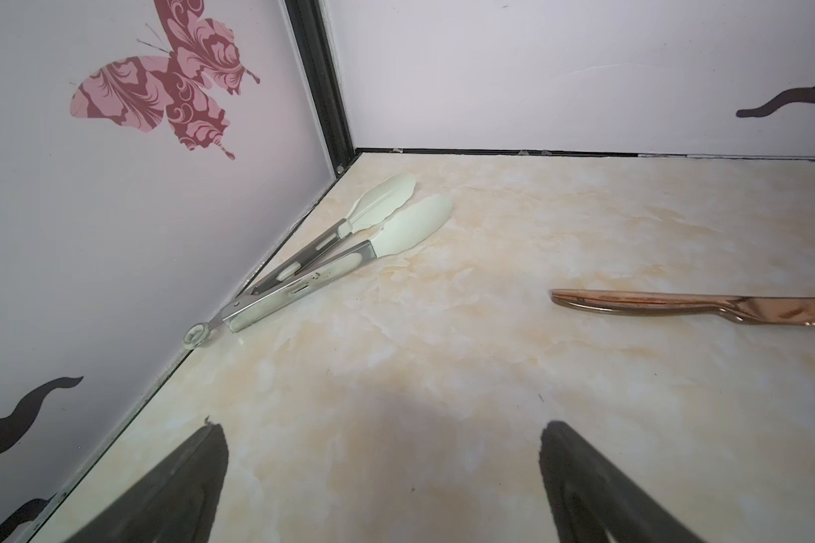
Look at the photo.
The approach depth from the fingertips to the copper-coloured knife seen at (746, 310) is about 106 mm.
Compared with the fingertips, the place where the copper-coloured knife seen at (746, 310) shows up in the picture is higher.
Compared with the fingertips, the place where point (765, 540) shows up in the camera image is lower.
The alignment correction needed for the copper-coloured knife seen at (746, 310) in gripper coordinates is 230 mm right and 35 mm down.
